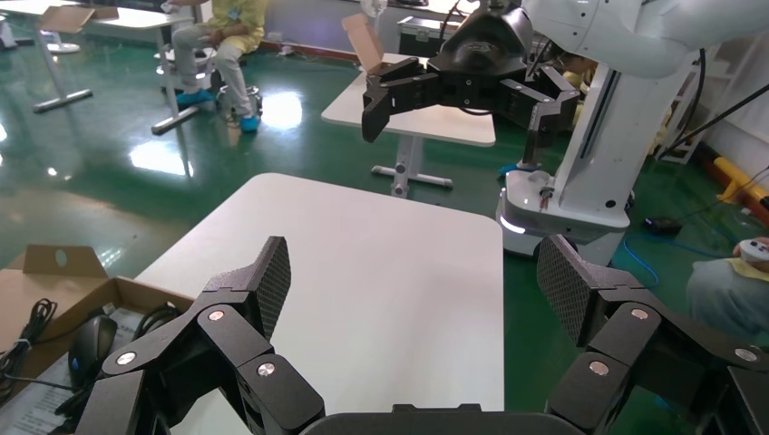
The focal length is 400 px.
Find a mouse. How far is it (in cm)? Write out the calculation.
Pixel: (94, 335)
Edges: (76, 386), (102, 314)
Size in the image = √((102 - 76)² + (386 - 314)²) = 77 px
Actual size ≈ 8.6 cm
Depth = focal length · actual size / size in the image = 400 · 8.6 / 77 = 44.7 cm
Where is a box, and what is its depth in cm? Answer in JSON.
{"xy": [63, 18], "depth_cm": 244.0}
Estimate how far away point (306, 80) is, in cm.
460.2
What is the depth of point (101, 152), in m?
2.736
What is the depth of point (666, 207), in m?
2.884
